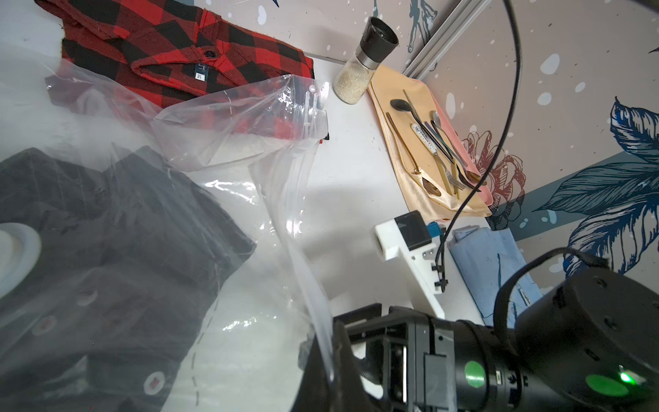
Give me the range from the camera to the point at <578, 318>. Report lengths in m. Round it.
Around 0.13 m.

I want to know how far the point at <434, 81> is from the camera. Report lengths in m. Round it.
Somewhere near 0.68 m.

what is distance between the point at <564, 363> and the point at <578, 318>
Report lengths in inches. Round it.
Roughly 1 in in a straight line.

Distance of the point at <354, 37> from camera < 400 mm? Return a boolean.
False

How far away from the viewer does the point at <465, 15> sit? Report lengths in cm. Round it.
57 cm or so.

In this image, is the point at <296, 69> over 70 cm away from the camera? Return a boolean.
False

